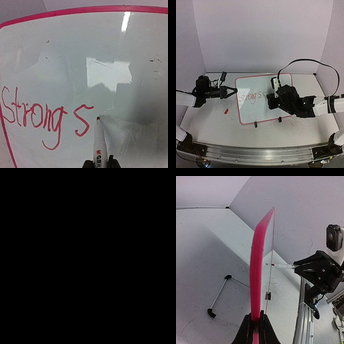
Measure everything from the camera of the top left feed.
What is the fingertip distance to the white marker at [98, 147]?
0.014 meters
